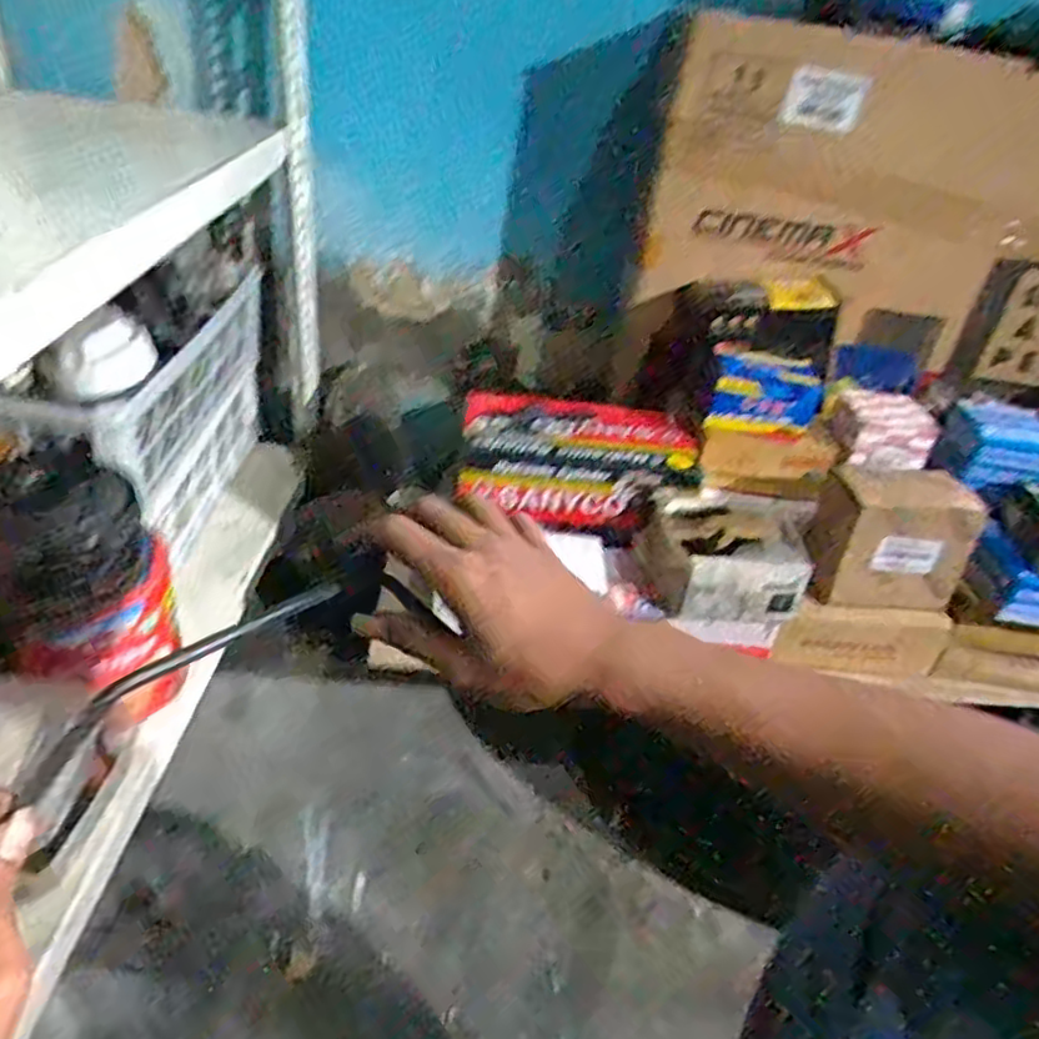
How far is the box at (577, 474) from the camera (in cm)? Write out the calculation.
Endpoints: (462, 451), (698, 483)
Actual span ≈ 27.3 cm
Span in the image = √((698 − 462)² + (483 − 451)²) = 238 px
Focal length ≈ 780 px
Distance = focal length × actual span / span in the image = 780 × 27.3 / 238 = 89.5 cm
